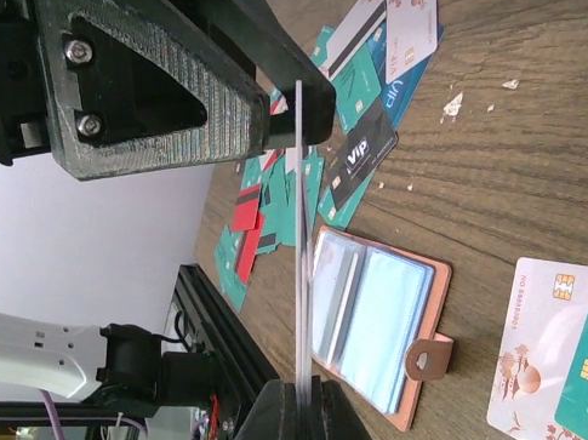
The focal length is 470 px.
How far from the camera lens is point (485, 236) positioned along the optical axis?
25.9 cm

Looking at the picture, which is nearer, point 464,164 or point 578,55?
point 578,55

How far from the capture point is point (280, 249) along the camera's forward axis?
0.485 meters

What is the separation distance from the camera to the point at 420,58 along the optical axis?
0.340 metres

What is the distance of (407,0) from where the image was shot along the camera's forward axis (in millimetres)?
366

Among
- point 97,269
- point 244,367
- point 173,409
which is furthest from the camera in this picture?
point 97,269

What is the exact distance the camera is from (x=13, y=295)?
29.30 inches

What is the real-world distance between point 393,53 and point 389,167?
0.094 metres

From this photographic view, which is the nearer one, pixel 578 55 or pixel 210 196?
pixel 578 55

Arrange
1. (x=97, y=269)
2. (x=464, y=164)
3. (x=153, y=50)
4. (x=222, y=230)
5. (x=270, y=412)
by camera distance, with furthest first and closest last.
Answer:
(x=97, y=269) → (x=222, y=230) → (x=464, y=164) → (x=153, y=50) → (x=270, y=412)

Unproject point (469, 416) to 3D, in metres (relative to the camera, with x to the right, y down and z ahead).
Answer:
(0.093, 0.104, 0.245)

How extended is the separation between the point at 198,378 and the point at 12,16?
1.534 feet

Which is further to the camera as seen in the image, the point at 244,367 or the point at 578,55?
the point at 244,367

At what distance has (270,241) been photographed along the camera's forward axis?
1.659 ft

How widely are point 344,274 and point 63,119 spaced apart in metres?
0.242

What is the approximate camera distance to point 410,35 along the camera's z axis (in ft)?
1.167

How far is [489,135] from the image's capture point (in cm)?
27.2

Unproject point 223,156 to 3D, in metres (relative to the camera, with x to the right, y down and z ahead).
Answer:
(-0.018, -0.016, 0.119)

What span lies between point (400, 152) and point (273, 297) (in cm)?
21.4

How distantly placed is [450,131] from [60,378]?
16.43 inches

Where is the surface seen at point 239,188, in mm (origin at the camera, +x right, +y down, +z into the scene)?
(-72, -41, 631)

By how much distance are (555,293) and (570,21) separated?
0.449 ft

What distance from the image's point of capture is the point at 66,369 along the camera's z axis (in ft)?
1.483
